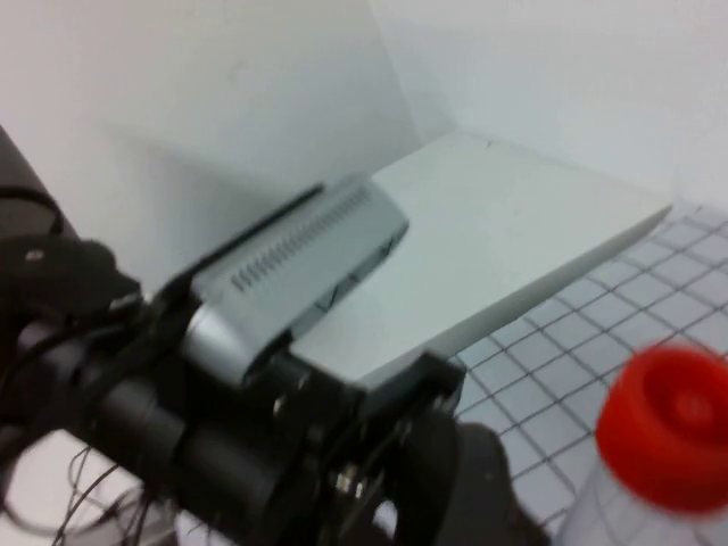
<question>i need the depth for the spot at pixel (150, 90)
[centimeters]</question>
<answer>109.3 cm</answer>
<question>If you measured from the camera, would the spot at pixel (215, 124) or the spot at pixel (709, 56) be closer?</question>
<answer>The spot at pixel (709, 56)</answer>
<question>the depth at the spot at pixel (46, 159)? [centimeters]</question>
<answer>108.2 cm</answer>
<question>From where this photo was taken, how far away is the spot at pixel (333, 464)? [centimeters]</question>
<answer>21.8 cm</answer>
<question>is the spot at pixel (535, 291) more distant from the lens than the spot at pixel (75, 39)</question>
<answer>No</answer>
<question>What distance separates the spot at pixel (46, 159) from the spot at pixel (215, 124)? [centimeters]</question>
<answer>26.9 cm</answer>
